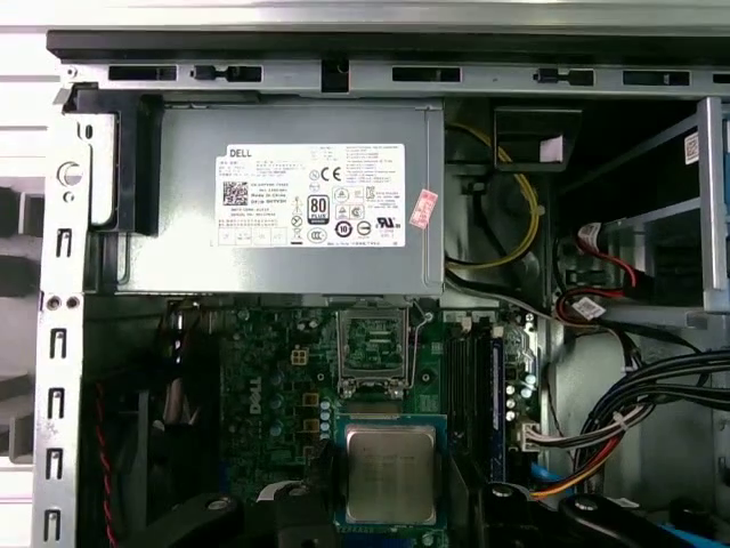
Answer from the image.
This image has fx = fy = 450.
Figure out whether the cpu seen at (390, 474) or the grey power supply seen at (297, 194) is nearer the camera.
the cpu
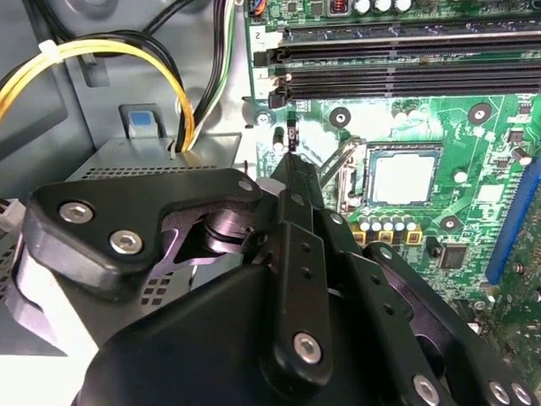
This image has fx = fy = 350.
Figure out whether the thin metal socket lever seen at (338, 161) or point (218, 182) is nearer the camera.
point (218, 182)
